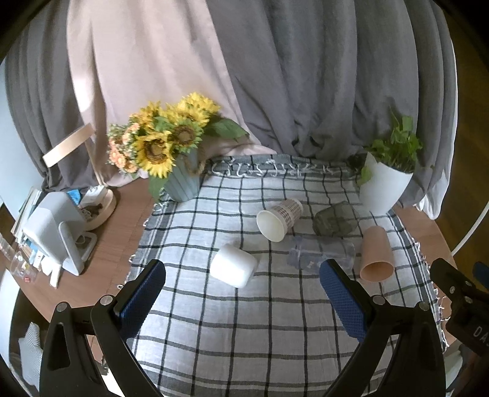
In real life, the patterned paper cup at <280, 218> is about 10.3 centimeters long.
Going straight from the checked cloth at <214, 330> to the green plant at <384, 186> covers 48.1 centimeters.
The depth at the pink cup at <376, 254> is 27.7 centimeters.
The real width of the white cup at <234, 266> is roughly 6.9 centimeters.
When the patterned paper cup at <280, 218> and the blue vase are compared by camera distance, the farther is the blue vase.
